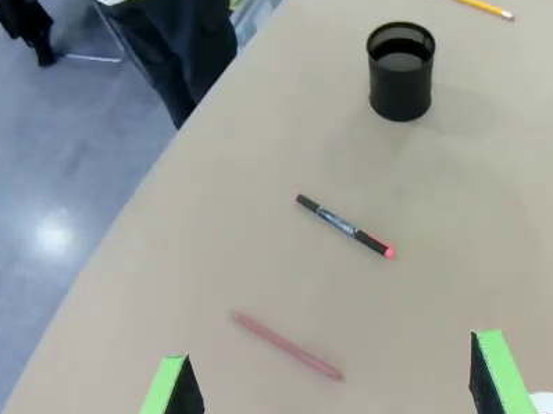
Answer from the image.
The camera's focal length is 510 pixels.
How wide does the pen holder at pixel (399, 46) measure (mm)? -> Side to side, the width of the pen holder at pixel (399, 46) is about 73 mm.
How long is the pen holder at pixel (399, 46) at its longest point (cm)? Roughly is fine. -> Taking its longest dimension, the pen holder at pixel (399, 46) measures about 13 cm.
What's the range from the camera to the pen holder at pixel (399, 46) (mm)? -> The pen holder at pixel (399, 46) has a depth from the camera of 607 mm.
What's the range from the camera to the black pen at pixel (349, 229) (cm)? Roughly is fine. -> The distance from the camera to the black pen at pixel (349, 229) is 58 cm.
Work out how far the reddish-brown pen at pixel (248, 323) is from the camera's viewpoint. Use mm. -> The reddish-brown pen at pixel (248, 323) lies at roughly 549 mm from the camera.
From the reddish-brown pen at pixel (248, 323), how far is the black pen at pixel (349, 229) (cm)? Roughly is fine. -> The real-world distance between the reddish-brown pen at pixel (248, 323) and the black pen at pixel (349, 229) is approximately 16 cm.
